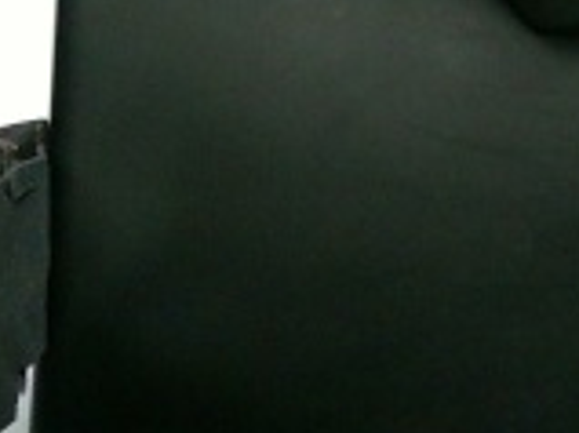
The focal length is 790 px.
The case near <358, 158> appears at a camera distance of 3.5 inches.
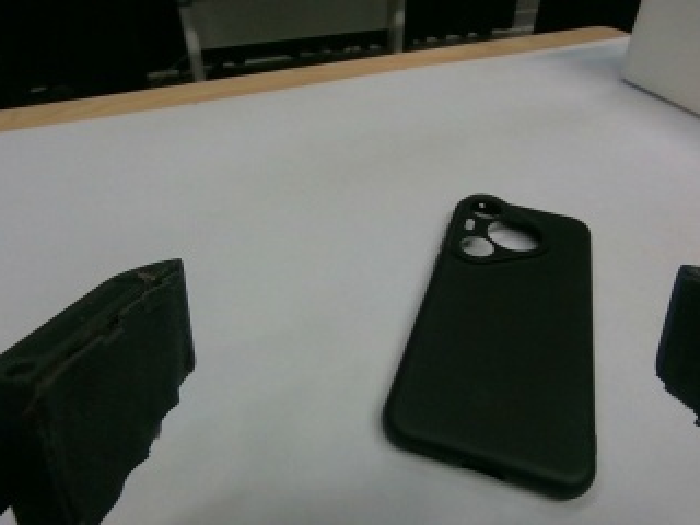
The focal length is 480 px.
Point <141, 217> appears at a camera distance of 10.9 inches.
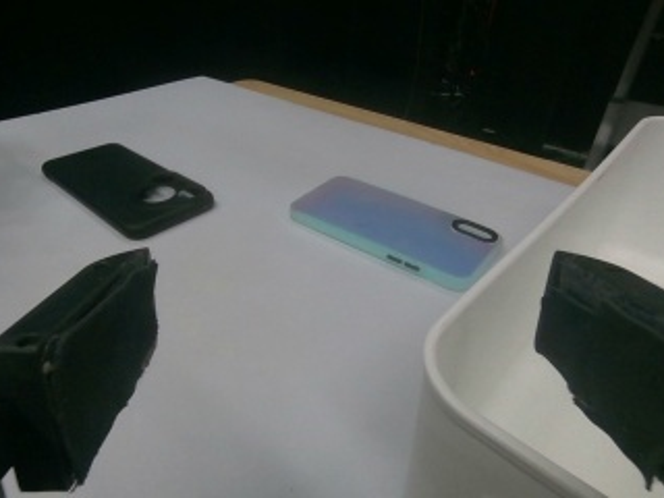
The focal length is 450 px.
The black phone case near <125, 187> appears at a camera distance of 13.9 inches.
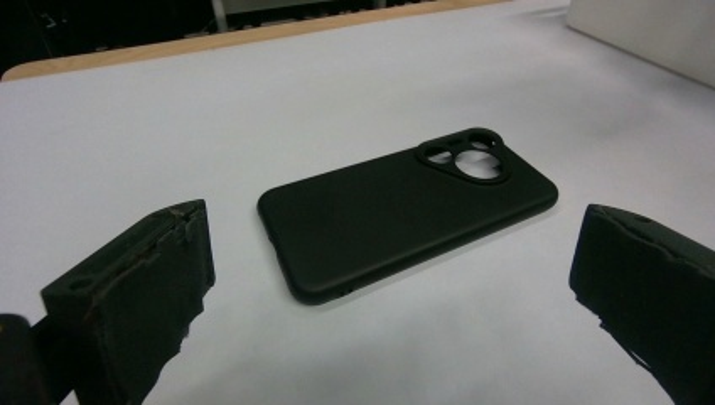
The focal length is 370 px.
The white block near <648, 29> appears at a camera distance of 13.8 inches.
